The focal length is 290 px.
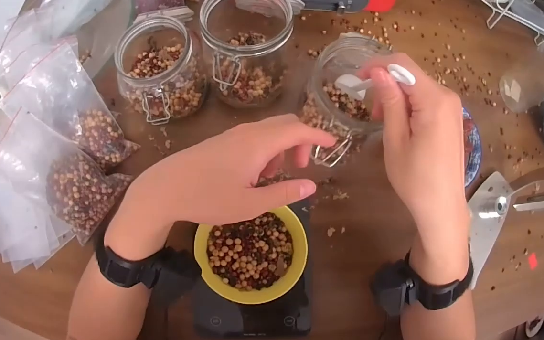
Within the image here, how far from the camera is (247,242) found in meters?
0.320

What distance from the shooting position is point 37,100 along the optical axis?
25.7 centimetres

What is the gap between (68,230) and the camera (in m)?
0.341

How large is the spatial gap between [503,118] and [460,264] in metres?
0.374

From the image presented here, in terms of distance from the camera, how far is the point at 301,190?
9.22 inches

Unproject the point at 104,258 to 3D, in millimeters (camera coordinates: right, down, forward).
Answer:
(-141, 77, 211)

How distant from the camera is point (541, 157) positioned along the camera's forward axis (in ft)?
1.316

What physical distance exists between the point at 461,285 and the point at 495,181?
268 mm

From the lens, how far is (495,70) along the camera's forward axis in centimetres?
43.0

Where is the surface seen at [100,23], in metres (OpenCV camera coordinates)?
(-0.306, -0.254, 0.407)

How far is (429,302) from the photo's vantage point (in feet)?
0.741

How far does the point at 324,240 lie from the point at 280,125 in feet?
0.656

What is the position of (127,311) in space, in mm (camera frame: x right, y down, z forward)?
(-136, 138, 232)

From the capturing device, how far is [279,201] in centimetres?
22.7

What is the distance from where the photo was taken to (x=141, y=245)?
0.692 ft
